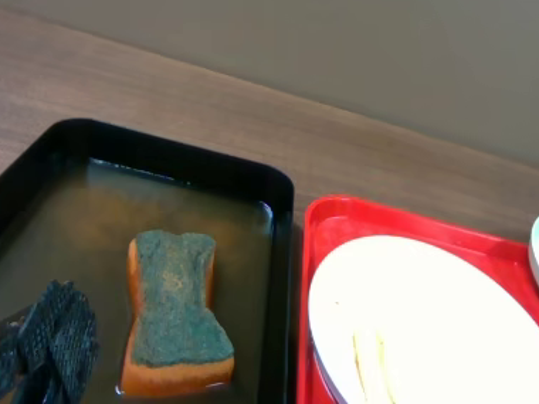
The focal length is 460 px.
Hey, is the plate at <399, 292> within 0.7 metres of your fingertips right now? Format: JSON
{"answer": true}
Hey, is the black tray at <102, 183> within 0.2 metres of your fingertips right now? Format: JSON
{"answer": false}
